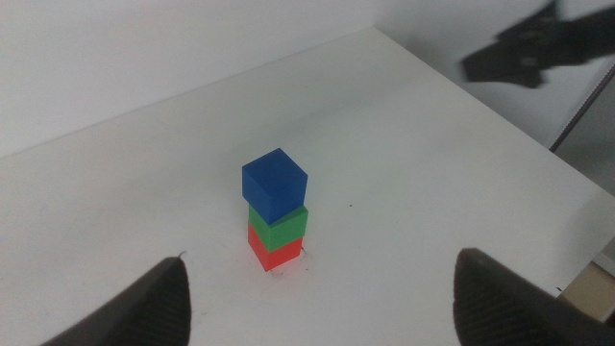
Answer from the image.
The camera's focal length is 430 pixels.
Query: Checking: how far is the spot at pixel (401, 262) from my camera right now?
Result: Roughly 563 millimetres.
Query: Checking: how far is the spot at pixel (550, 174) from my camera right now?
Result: Roughly 676 millimetres.
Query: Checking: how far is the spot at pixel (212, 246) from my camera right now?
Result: Roughly 560 millimetres.
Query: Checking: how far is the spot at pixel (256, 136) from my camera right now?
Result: Roughly 689 millimetres.
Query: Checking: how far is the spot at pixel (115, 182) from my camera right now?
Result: Roughly 616 millimetres.
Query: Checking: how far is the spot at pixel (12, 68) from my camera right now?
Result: Roughly 549 millimetres.
